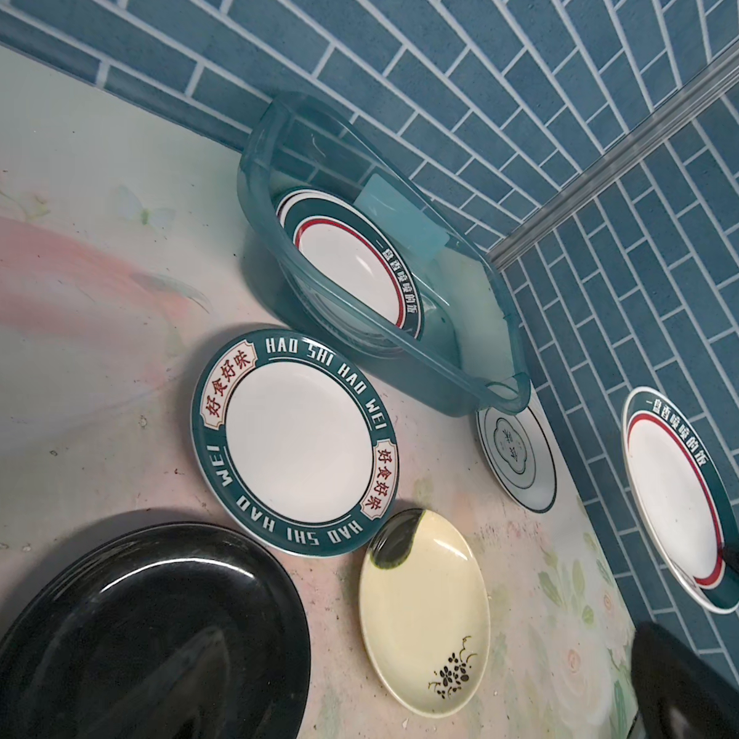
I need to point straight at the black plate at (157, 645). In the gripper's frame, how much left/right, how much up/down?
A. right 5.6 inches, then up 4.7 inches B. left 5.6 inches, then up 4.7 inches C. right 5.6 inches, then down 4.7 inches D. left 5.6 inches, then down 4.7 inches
D.
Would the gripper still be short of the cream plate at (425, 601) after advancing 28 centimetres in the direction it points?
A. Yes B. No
B.
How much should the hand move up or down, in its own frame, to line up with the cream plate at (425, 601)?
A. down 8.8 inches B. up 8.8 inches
A.
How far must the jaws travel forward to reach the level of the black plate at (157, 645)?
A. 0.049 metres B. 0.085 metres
B.
